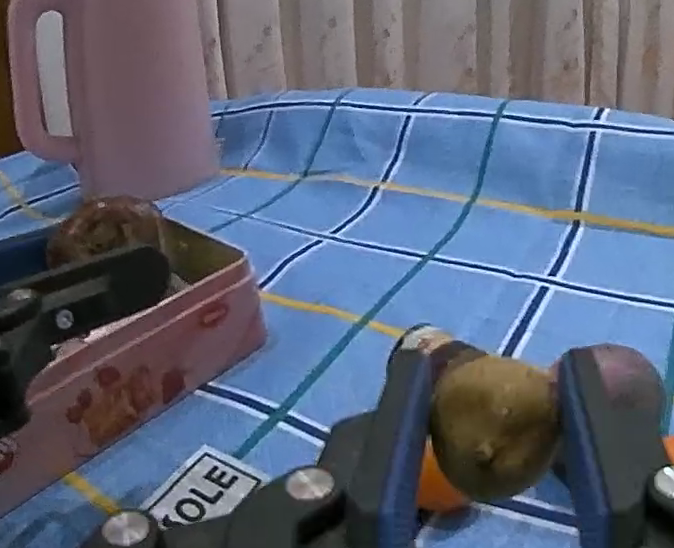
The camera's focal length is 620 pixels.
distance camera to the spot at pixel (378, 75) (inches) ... 50.0
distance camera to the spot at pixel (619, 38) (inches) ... 55.8
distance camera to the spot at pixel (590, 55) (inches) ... 55.7
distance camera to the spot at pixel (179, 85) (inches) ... 20.1
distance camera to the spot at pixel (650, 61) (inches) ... 60.2
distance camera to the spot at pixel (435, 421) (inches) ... 4.4
